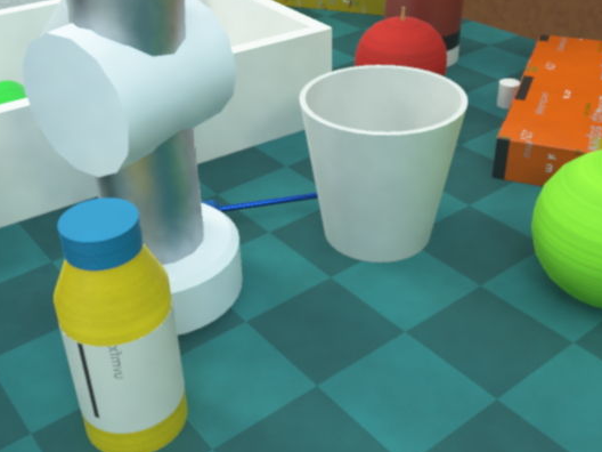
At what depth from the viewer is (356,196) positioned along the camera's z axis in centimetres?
40.1

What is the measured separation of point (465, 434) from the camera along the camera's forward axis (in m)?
0.33

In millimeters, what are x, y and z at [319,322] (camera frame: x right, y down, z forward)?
(10, 50, 388)

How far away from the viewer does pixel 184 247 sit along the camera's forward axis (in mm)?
375

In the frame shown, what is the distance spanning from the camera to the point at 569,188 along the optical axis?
366mm

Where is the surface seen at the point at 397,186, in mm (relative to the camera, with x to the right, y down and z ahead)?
(51, -21, 392)

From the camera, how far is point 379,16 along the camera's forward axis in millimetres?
788

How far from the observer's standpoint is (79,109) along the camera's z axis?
1.040ft

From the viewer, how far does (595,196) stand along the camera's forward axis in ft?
1.16

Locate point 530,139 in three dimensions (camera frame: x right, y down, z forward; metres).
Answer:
(0.149, -0.056, 0.484)

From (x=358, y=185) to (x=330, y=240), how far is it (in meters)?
0.06

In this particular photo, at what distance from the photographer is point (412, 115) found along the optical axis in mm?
447

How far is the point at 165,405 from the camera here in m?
0.31
